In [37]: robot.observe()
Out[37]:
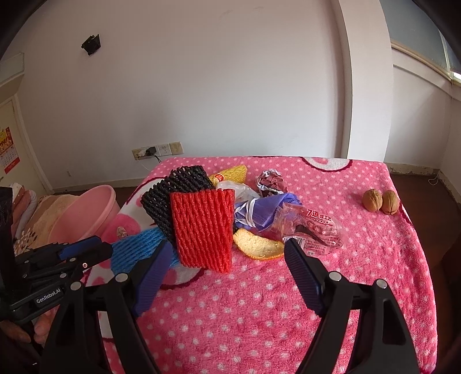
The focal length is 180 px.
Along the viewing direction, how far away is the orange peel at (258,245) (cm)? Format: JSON {"result_cm": 20.2}
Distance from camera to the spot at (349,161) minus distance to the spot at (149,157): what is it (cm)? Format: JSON {"result_cm": -86.9}
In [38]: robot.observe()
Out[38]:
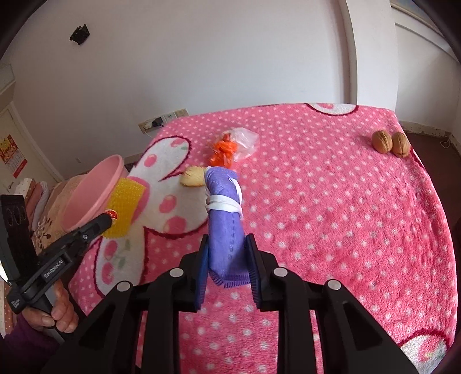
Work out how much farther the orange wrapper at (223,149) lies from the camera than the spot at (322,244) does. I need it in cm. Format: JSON {"result_cm": 7.7}
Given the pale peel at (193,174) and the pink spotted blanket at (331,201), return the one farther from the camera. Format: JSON {"result": "pale peel"}
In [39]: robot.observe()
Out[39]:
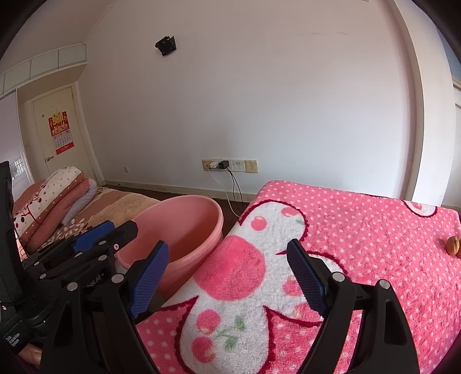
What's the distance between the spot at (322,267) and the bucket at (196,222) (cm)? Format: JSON {"result_cm": 35.8}
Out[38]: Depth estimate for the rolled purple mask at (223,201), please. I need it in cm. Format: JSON {"result_cm": 12.3}
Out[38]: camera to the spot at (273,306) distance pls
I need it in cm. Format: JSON {"result_cm": 6.3}
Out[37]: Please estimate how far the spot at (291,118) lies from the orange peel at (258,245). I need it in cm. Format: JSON {"result_cm": 83.8}
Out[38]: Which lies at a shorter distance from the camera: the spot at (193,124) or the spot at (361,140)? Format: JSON {"result": "spot at (361,140)"}
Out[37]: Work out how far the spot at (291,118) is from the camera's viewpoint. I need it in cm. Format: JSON {"result_cm": 83.6}
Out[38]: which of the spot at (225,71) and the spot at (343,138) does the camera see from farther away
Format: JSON {"result": "spot at (225,71)"}
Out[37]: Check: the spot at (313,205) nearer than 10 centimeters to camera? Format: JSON {"result": false}
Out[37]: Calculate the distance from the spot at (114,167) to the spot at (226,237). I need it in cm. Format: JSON {"result_cm": 152.1}
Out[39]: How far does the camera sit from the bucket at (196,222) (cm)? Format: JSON {"result_cm": 41.4}
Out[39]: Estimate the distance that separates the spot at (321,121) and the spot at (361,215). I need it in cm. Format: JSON {"result_cm": 68.9}
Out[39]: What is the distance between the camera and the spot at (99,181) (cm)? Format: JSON {"result_cm": 255.0}
